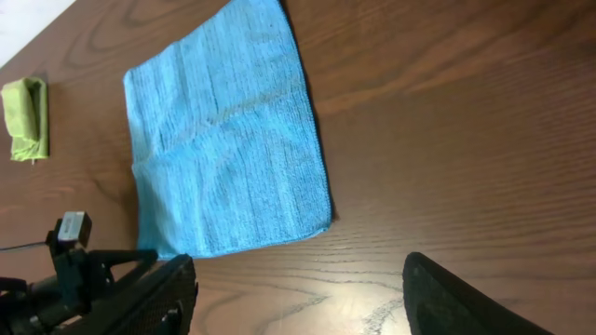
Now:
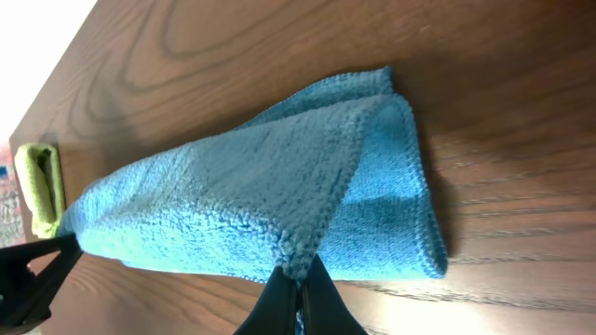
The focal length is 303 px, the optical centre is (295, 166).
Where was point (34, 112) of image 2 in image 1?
[20, 59]
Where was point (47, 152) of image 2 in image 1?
[37, 85]
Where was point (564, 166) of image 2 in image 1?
[326, 18]
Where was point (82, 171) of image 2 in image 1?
[75, 94]
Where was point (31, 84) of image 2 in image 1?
[22, 35]
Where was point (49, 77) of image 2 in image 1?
[48, 27]
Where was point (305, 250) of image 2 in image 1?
moved
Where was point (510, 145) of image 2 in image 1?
[313, 15]
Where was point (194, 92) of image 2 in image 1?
[182, 17]
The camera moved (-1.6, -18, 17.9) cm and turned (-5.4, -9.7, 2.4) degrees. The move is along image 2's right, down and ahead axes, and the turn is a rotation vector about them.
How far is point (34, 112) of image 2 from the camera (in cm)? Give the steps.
Match in image 1: (20, 59)
Lens distortion: small
With the camera's turn undone = (20, 59) rotated by (5.4, 9.7, -2.4) degrees = (90, 51)
Shift in y = 51 - 112 = -61 px
Pixels from centre = 51 - 166 = -115 px
Depth = (focal length * move down - pixels from centre * move ahead) / shift = (303 * (-18) - (-115) * 17.9) / (-61) = (-5454 - (-2058.5)) / (-61) = -3395.5 / (-61) = 55.7 cm
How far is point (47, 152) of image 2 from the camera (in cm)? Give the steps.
Match in image 1: (37, 85)
Lens distortion: small
With the camera's turn undone = (37, 85) rotated by (5.4, 9.7, -2.4) degrees = (107, 74)
Shift in y = 74 - 152 = -78 px
Pixels from centre = 74 - 166 = -92 px
Depth = (focal length * move down - pixels from centre * move ahead) / shift = (303 * (-18) - (-92) * 17.9) / (-78) = (-5454 - (-1646.8)) / (-78) = -3807.2 / (-78) = 48.8 cm
